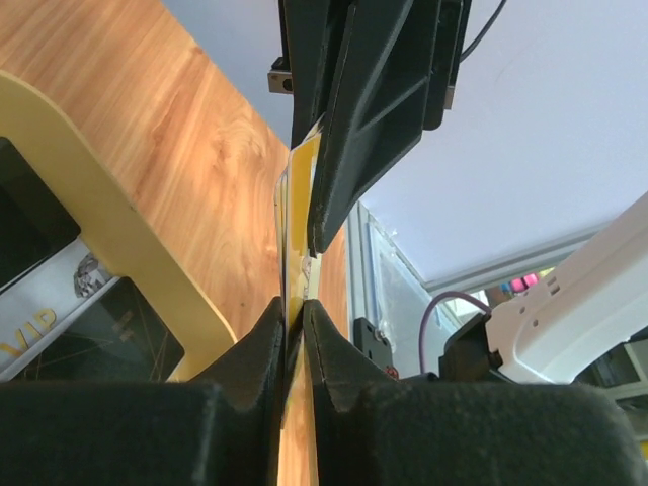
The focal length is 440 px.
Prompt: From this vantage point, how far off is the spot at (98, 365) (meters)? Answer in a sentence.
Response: The spot at (98, 365) is at a depth of 0.188 meters.

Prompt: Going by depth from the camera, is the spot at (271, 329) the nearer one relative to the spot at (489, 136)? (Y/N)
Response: Y

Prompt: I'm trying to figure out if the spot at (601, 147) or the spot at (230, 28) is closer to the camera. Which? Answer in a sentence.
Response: Of the spot at (601, 147) and the spot at (230, 28), the shallower in depth is the spot at (230, 28).

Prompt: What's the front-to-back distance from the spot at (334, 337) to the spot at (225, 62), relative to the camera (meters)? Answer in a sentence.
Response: Subtracting the depth of the spot at (334, 337) from that of the spot at (225, 62) gives 0.354 meters.

